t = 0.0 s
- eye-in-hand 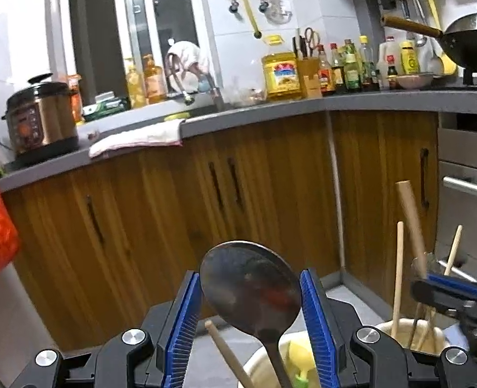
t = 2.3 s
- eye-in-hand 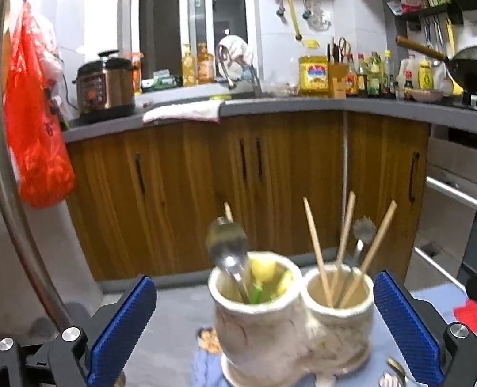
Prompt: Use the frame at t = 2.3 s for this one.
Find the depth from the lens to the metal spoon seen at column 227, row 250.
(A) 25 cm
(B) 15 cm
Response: A

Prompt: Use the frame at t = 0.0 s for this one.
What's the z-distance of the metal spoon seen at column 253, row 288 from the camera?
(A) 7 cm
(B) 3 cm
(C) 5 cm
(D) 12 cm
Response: D

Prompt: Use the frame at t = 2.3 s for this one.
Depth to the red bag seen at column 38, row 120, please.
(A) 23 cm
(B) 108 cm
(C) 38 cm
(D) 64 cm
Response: D

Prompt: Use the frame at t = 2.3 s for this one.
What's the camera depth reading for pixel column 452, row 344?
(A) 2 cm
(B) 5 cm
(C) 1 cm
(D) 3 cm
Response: B

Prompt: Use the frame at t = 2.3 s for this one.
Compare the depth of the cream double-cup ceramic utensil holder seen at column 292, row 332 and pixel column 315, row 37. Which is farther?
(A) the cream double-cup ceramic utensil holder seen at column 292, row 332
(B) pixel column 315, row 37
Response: B

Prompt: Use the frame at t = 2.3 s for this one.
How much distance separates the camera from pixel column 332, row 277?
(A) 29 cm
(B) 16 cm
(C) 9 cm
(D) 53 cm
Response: A

